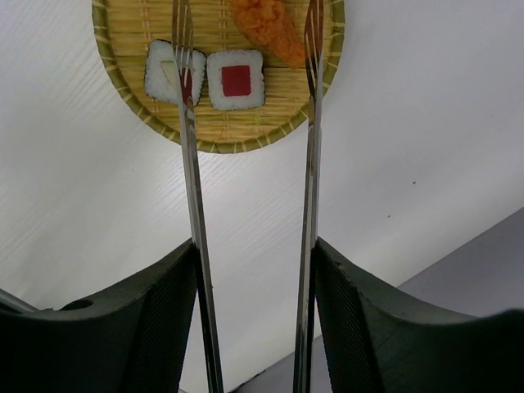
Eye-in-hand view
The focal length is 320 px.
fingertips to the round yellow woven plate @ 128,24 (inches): 7.4
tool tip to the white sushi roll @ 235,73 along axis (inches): 5.5
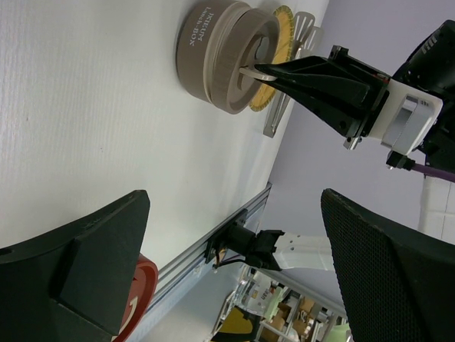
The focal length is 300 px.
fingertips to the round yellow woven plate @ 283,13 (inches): 16.9
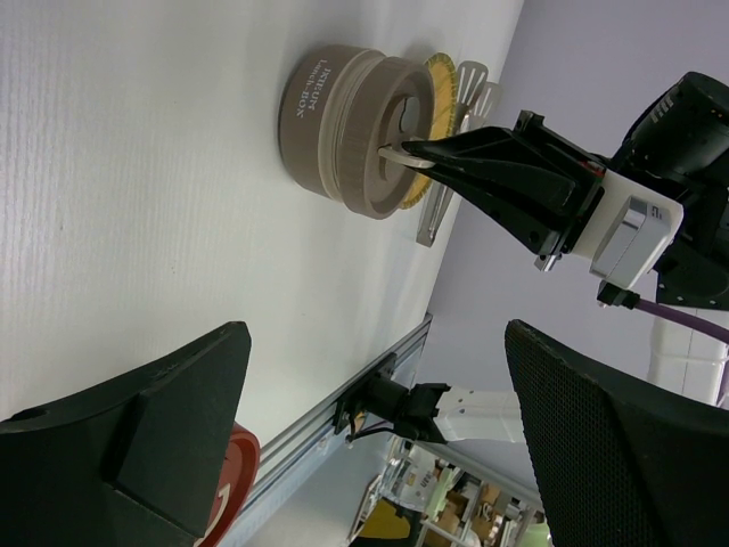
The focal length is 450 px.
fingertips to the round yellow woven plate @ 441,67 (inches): 17.3
